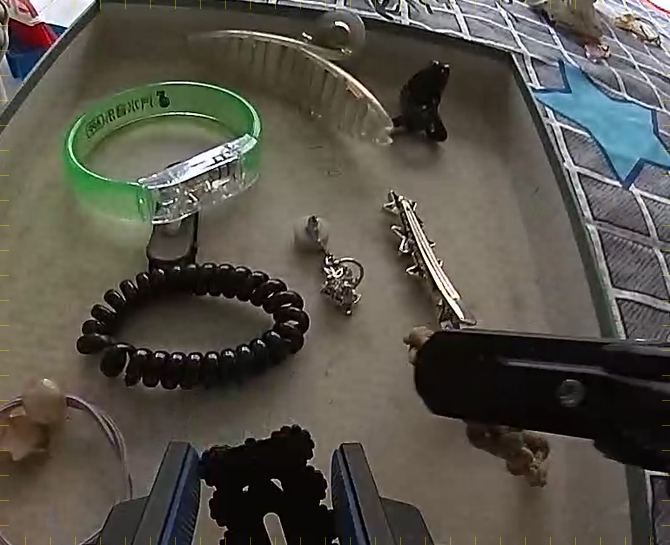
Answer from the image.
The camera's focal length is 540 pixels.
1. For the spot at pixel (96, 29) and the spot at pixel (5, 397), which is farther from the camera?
The spot at pixel (96, 29)
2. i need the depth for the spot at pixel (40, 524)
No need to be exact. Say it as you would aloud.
One hundred thirteen millimetres
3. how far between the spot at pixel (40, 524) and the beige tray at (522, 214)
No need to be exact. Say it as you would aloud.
Two hundred nine millimetres
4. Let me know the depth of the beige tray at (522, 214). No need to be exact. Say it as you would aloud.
Two hundred nineteen millimetres
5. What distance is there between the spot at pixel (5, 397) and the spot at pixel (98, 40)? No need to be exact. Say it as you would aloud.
One hundred eighty millimetres
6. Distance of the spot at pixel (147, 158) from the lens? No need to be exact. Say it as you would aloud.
Two hundred millimetres
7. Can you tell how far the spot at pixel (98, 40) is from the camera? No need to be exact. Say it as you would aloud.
Two hundred twenty-six millimetres
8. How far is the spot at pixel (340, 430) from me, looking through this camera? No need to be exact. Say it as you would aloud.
One hundred forty-eight millimetres
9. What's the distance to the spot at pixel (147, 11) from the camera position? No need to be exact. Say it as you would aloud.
Two hundred thirty-two millimetres
